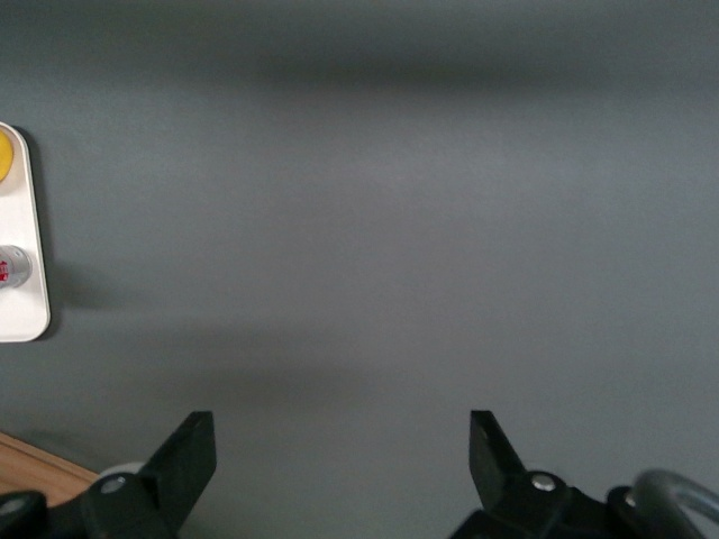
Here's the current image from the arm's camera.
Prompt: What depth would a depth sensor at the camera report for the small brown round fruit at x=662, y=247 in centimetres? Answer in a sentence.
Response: This photo doesn't show any small brown round fruit.

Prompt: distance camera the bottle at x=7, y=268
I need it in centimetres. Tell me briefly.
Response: Looks like 50.0 centimetres.

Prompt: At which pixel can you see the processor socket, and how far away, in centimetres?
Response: I can't tell, because I don't see any processor socket.

